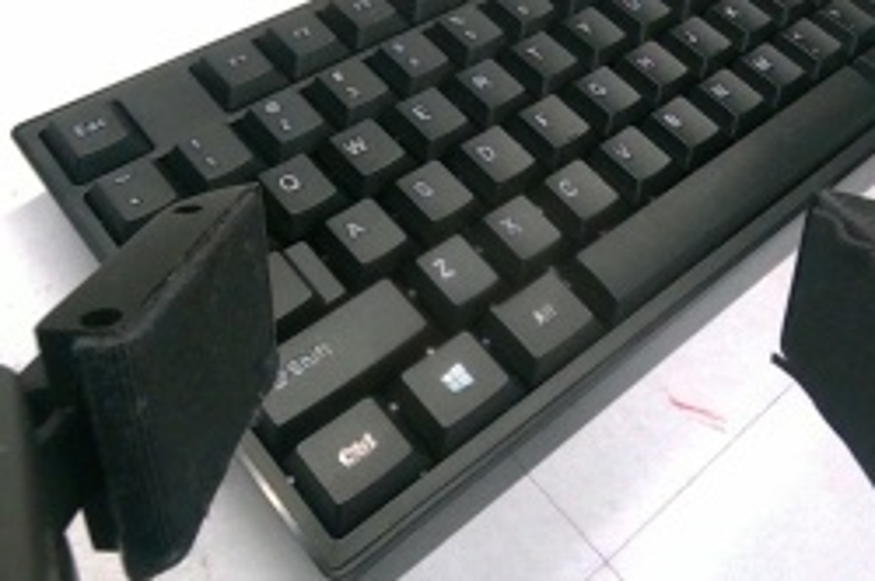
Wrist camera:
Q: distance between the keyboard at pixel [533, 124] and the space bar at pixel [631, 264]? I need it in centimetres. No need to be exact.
4 centimetres
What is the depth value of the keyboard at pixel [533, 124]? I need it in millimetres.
184 millimetres
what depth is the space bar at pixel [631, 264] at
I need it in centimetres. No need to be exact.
17 centimetres
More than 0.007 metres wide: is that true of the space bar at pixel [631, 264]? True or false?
true
